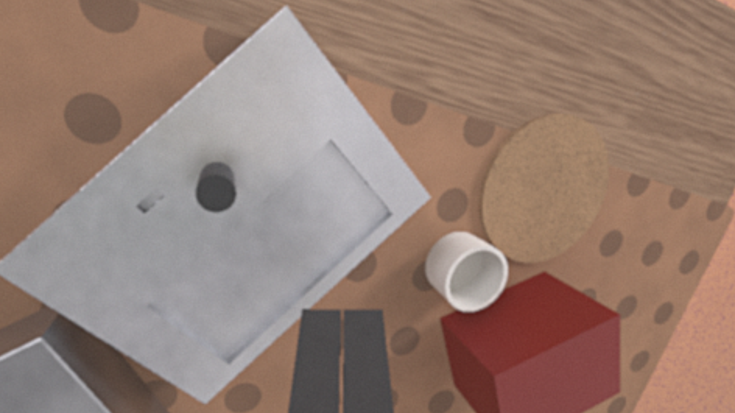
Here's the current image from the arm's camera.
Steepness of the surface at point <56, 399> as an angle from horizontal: 0°
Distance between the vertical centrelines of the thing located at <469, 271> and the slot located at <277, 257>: 11.8 cm
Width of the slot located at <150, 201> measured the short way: 0.4 cm
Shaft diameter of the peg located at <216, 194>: 1.3 cm
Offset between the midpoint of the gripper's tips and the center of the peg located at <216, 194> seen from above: 5.8 cm
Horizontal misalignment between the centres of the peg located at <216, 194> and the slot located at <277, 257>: 4.3 cm
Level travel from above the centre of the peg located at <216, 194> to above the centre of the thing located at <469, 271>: 15.2 cm
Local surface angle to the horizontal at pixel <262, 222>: 0°
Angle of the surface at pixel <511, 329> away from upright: 0°
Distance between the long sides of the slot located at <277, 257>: 4.6 cm
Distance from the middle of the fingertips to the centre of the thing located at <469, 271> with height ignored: 10.0 cm
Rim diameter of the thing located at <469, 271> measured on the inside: 3.6 cm
